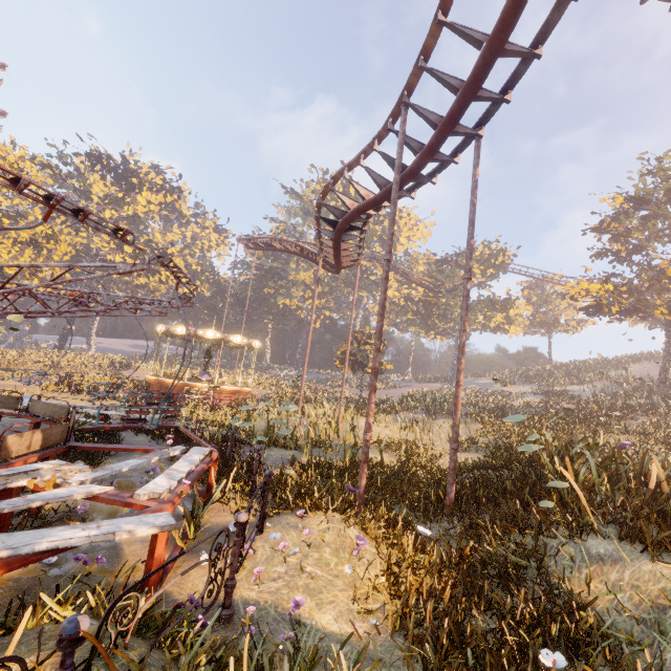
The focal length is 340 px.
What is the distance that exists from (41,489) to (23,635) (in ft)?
6.86

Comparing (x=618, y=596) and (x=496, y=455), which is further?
(x=496, y=455)

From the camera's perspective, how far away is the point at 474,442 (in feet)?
53.2

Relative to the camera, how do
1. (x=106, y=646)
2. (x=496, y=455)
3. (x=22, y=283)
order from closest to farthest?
1. (x=106, y=646)
2. (x=22, y=283)
3. (x=496, y=455)

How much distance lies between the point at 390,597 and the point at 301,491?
10.7 ft

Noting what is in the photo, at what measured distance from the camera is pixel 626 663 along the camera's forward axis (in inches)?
131

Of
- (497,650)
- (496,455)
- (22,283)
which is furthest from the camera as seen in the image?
(496,455)

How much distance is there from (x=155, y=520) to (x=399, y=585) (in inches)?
132

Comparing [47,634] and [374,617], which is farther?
[374,617]

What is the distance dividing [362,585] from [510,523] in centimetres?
311

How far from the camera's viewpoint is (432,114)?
820 cm

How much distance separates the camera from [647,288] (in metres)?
20.2

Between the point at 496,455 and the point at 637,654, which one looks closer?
the point at 637,654

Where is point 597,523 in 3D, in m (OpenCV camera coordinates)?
(4.01, 2.89, 5.15)

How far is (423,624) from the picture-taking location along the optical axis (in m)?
4.15

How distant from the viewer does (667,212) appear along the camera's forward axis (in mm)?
20828

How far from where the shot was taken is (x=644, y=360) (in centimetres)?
4400

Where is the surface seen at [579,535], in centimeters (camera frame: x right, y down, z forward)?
(363, 297, 500)

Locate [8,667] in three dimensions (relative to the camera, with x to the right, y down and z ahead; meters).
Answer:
(-1.78, 1.81, 1.83)

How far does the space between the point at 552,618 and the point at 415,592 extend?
169 centimetres

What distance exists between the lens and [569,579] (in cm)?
457

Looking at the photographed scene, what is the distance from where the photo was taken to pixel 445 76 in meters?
7.37

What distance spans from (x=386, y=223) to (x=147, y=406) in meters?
58.6
